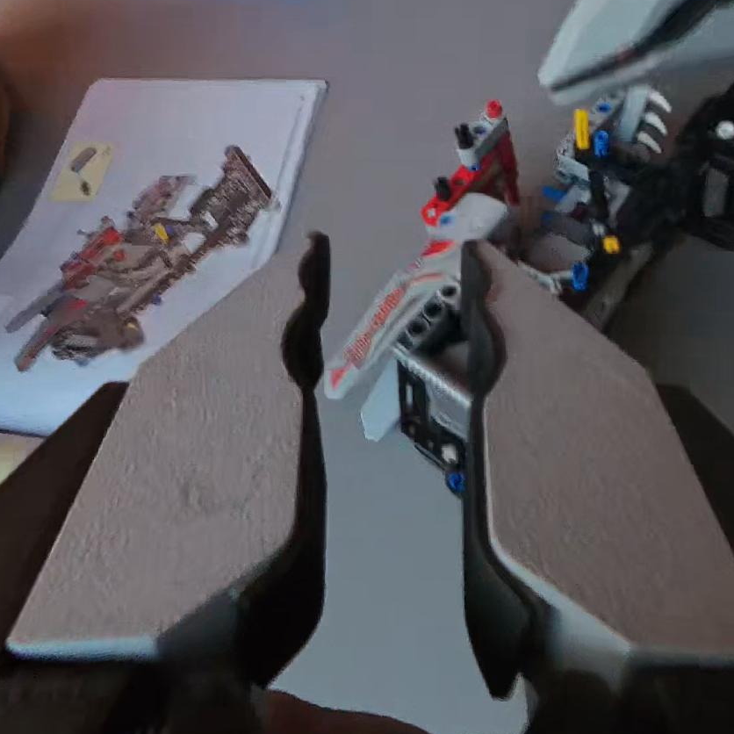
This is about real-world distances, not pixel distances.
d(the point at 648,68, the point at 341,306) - 150 mm
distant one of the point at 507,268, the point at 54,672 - the point at 507,268
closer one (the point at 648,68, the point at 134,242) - the point at 648,68
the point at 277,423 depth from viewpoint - 90 mm
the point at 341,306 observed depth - 287 mm
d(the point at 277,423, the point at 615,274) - 175 mm
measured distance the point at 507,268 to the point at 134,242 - 241 mm
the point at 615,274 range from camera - 231 mm
